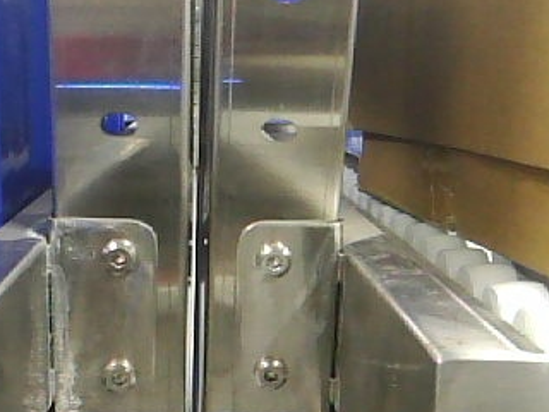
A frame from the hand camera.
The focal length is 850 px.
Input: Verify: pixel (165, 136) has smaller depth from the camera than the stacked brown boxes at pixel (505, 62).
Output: yes
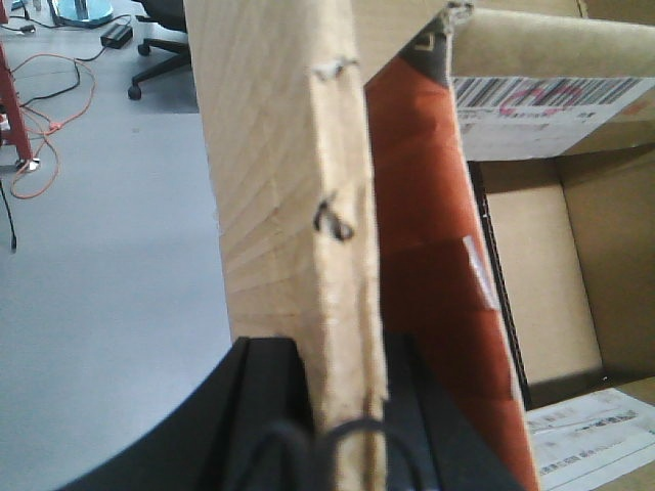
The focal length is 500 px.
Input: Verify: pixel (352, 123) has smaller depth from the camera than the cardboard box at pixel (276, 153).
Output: yes
